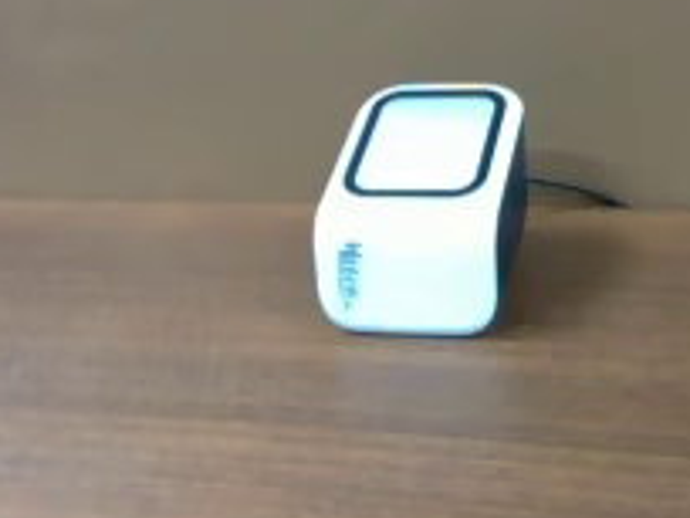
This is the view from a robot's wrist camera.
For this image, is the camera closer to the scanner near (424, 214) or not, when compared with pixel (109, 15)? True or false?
true
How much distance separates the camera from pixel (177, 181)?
741 mm
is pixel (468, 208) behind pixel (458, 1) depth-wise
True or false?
false
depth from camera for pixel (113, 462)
476 mm
